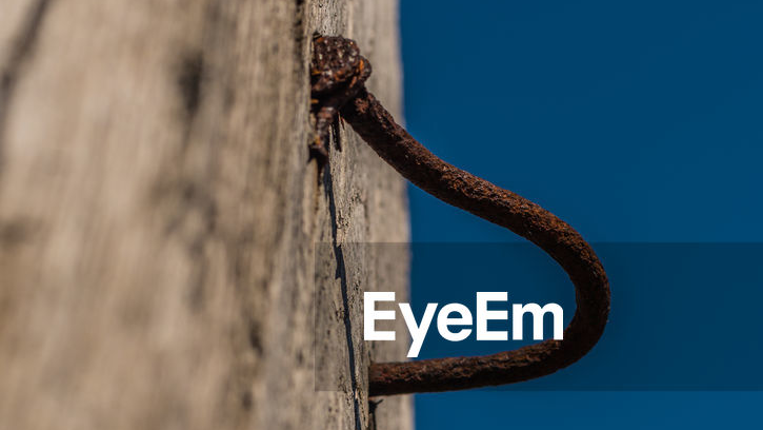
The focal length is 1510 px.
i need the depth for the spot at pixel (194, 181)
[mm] roughly 138 millimetres
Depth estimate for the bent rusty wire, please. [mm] roughly 216 millimetres
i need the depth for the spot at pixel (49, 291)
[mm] roughly 130 millimetres
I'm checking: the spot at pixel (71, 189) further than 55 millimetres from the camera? yep
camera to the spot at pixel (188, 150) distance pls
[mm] roughly 139 millimetres
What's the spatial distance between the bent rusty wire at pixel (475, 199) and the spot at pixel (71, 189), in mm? roughly 91 millimetres
